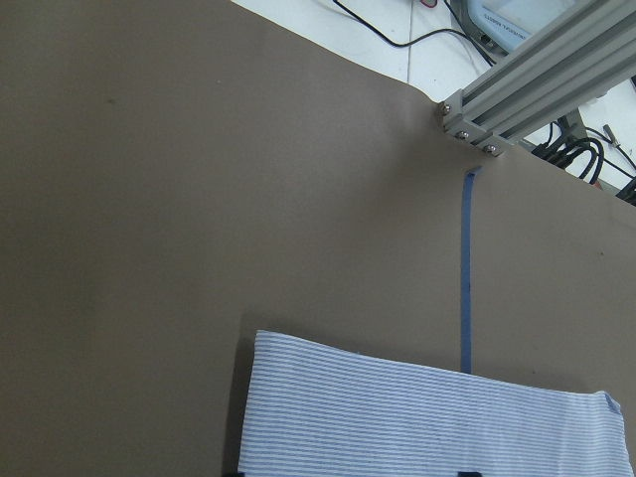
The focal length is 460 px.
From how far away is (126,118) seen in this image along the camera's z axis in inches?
10.84

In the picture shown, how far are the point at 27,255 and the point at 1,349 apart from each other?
0.151 ft

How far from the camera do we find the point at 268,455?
0.254 metres

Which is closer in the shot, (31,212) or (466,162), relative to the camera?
(31,212)

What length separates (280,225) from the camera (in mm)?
303

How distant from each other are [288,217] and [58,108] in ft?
0.483

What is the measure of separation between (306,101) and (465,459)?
276 mm

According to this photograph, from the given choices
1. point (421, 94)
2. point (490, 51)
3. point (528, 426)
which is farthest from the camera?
point (490, 51)

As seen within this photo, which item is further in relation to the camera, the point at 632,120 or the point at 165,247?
the point at 632,120

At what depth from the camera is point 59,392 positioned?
0.219 meters

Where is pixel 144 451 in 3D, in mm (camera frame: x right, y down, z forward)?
(-86, 104, 228)

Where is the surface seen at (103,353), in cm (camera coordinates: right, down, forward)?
(-10.8, 5.7, 23.3)

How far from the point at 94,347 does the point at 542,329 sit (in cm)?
34.3

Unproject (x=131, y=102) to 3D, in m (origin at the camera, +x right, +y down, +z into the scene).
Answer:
(-0.113, -0.084, 0.280)

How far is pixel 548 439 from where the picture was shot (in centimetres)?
35.5

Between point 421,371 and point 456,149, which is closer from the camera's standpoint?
point 421,371

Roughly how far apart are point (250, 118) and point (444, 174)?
0.173 metres

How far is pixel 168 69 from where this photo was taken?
0.979 feet

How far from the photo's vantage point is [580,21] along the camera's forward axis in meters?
0.296

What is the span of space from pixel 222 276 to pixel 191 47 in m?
0.159

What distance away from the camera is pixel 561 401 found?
375 mm

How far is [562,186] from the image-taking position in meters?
0.471

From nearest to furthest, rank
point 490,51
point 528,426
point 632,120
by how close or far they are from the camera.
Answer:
point 528,426 → point 490,51 → point 632,120
